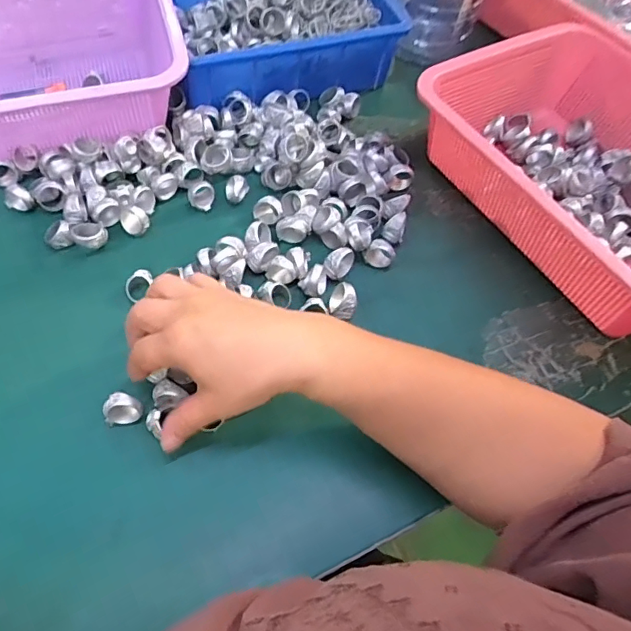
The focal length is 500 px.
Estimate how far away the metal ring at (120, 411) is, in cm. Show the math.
Opposite edges: (102, 409), (144, 409)
Physical size ≈ 2.9 cm
Size in pixels = 144 - 102 = 42 px
Depth = focal length × physical size / size in pixels = 500 × 2.9 / 42 = 34.5 cm
